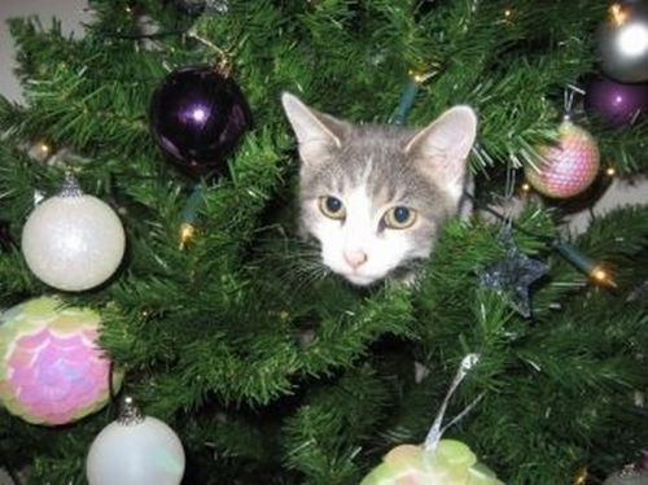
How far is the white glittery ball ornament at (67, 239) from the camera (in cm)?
59.7
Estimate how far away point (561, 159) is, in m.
0.760
